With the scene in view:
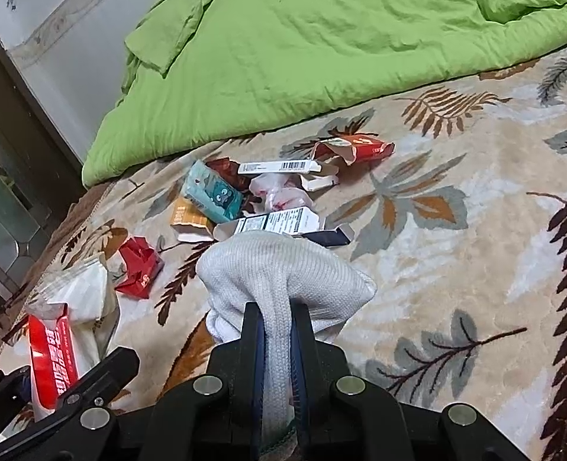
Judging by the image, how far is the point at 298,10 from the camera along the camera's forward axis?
1.965ft

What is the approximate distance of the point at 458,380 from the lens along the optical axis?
0.185 metres

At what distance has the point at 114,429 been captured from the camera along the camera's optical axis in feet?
0.203

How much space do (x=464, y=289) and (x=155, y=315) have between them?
0.292 meters

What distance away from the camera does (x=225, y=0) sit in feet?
2.114

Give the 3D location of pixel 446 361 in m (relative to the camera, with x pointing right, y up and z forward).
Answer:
(0.101, -0.081, 0.198)

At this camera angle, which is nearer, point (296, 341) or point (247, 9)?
point (296, 341)

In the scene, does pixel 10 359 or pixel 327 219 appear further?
pixel 10 359

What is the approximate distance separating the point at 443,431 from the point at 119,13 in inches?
48.40

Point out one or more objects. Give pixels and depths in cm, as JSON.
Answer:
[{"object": "white sock", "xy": [283, 278], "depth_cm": 12.6}]

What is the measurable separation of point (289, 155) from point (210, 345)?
1.038 ft

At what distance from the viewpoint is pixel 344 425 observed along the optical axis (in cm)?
7.2

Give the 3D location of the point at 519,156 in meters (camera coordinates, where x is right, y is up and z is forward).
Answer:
(0.234, 0.070, 0.298)

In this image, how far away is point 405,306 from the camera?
24.7 cm

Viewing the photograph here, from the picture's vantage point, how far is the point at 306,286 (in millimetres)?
129

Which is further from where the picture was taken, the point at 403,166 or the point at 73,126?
the point at 73,126

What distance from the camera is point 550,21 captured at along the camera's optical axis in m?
0.399

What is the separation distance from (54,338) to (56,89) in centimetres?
131.3
